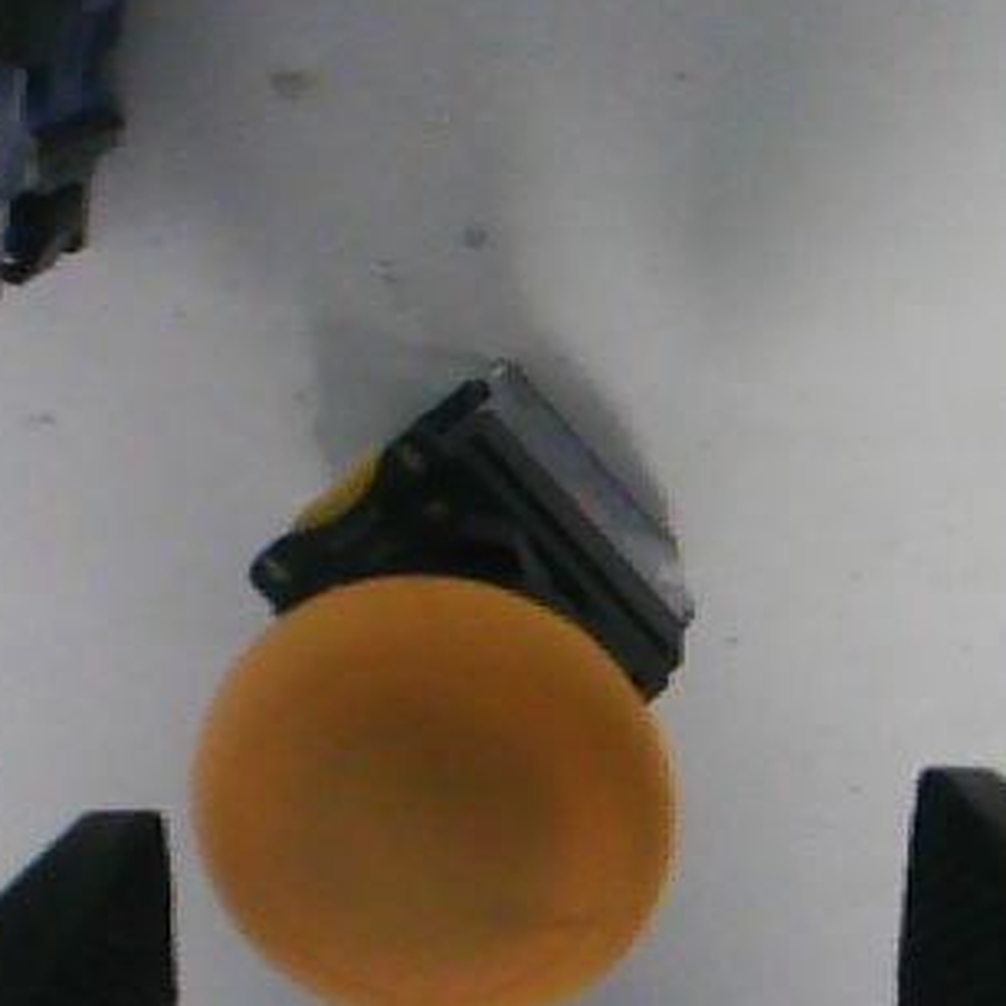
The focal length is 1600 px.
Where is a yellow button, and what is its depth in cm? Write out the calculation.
Location: (430, 771)
Edges: (198, 804), (673, 804)
Size in the image = 673 - 198 = 475 px
True size: about 3.8 cm
Depth = focal length * true size / size in the image = 1600 * 3.8 / 475 = 12.8 cm
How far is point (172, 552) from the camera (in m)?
0.20
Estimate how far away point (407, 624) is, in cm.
12.4
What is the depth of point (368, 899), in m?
0.13
